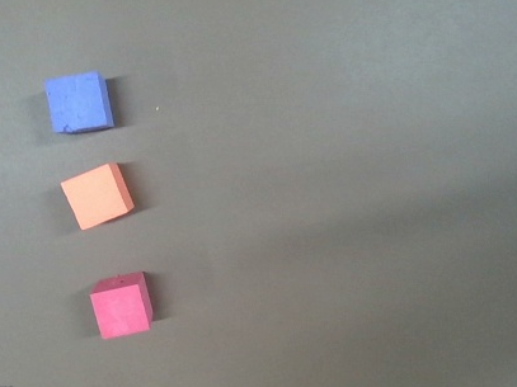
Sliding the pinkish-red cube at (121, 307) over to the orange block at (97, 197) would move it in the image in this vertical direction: up.
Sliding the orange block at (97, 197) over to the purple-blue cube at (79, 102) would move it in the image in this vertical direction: up.
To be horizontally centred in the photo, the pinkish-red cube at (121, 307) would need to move right.
